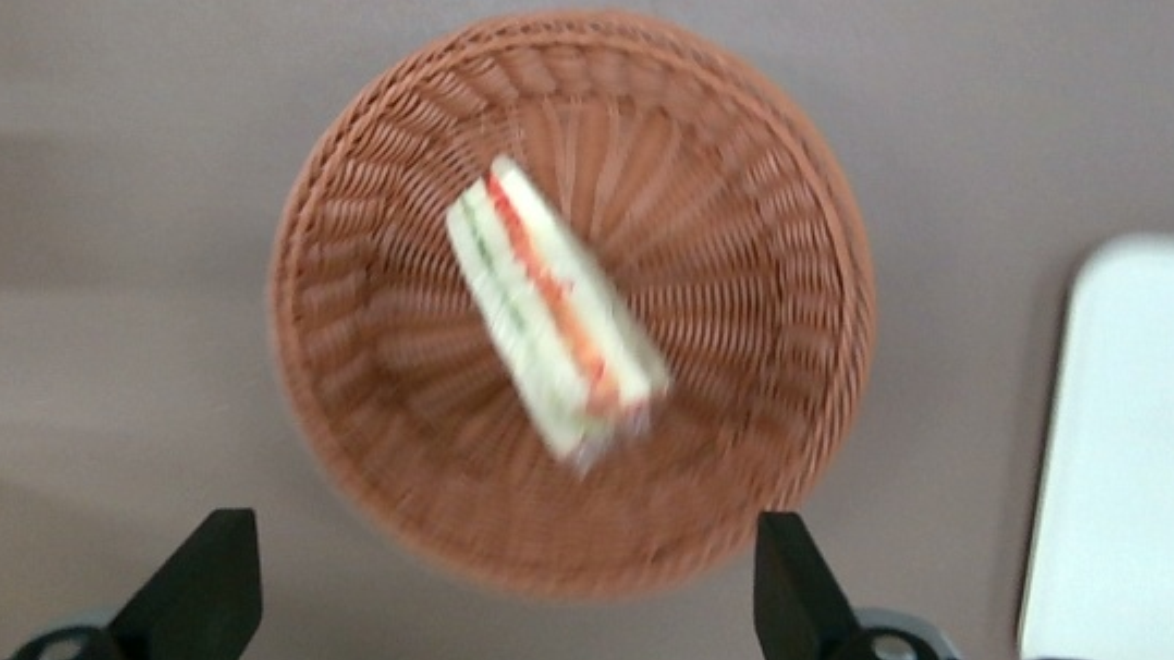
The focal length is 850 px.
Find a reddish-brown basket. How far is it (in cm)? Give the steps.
Location: (708, 197)
Edges: (273, 303), (872, 303)
Size in pixels = 872 - 273 = 599 px
Physical size ≈ 28.9 cm
Depth = focal length × physical size / size in pixels = 850 × 28.9 / 599 = 41.0 cm
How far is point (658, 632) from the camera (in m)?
0.498
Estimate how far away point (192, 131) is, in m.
0.454
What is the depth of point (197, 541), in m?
0.133
